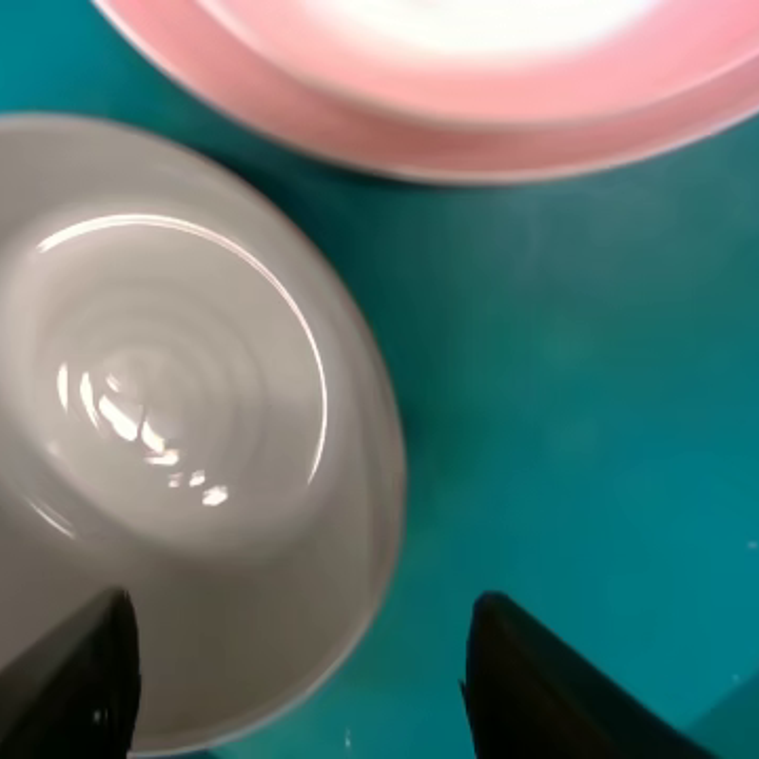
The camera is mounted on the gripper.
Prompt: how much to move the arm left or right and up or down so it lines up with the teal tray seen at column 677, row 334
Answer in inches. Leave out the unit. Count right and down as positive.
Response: +3.2, -0.7

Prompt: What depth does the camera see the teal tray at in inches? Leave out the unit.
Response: 5.7

